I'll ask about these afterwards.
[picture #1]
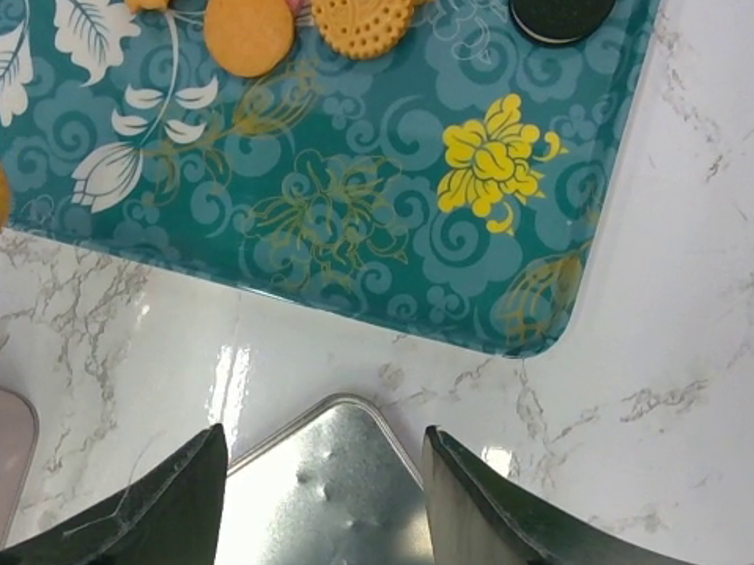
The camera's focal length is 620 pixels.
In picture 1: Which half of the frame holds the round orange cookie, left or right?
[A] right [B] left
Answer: B
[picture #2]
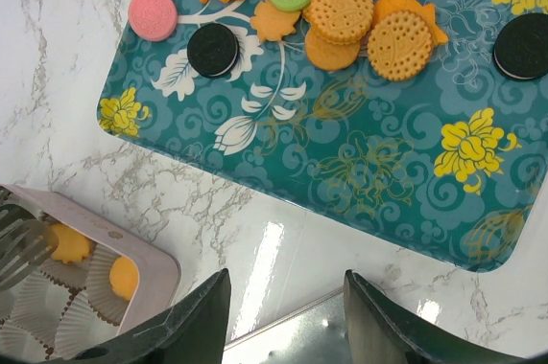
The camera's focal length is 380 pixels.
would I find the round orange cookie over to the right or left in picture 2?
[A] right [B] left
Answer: A
